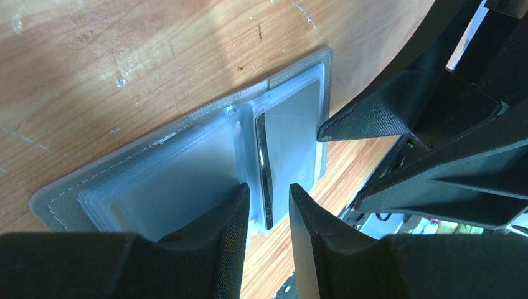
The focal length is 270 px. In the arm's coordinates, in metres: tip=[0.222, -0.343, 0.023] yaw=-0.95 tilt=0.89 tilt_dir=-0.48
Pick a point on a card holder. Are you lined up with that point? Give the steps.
Card holder: pixel (245, 140)
Spot straight below the gripper: (261, 182)
Offset right in the picture ≈ -0.009 m
Offset up in the picture ≈ 0.029 m
Picture right, in the arm's axes = (cos(yaw), sin(yaw)) = (cos(-0.95), sin(-0.95)) = (0.582, -0.813)
Picture up, in the arm's axes = (-sin(yaw), cos(yaw)) = (0.813, 0.582)
Move = offset right × picture right + offset up × picture up = -0.009 × (0.582, -0.813) + 0.029 × (0.813, 0.582) = (0.018, 0.024) m
New position = tip + move = (0.222, -0.343) + (0.018, 0.024) = (0.240, -0.319) m
Distance to move = √(0.018² + 0.024²) = 0.030 m
Lined up (within 0.02 m)? 0.030 ≥ 0.02, so no
